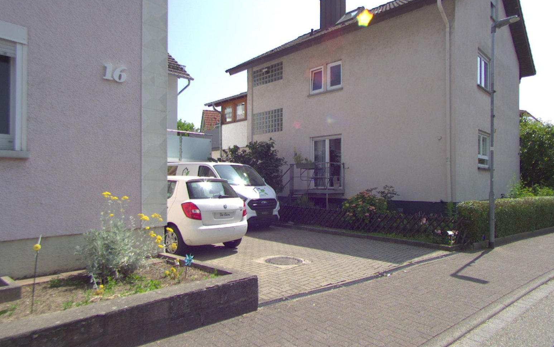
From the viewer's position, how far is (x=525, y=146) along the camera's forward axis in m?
17.5

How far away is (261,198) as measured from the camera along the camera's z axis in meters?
9.80

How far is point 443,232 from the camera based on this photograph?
7.89m

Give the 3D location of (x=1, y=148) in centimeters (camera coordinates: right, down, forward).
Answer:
(-299, -26, 382)

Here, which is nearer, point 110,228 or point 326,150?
point 110,228

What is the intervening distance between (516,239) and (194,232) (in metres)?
7.84

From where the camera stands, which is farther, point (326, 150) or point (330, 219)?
point (326, 150)

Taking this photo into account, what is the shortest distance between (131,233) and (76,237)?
0.65 metres

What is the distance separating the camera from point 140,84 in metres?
5.07

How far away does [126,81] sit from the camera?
4.93m

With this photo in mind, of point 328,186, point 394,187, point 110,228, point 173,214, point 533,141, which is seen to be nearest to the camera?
point 110,228

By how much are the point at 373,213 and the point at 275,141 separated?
758 cm

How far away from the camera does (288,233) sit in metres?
9.66

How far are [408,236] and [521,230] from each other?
3.22 m

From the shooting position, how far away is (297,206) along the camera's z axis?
11281mm

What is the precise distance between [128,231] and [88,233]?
435 millimetres

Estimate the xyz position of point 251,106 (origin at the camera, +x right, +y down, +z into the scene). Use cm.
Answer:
(-126, -312, 1722)

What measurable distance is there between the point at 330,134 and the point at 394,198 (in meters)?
3.50

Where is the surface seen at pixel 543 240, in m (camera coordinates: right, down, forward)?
(6.42, 1.56, 8.69)

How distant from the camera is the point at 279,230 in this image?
1016 cm

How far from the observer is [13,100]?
3.98 m

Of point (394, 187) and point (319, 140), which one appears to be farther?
point (319, 140)

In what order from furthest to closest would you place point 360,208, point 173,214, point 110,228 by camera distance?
point 360,208 → point 173,214 → point 110,228
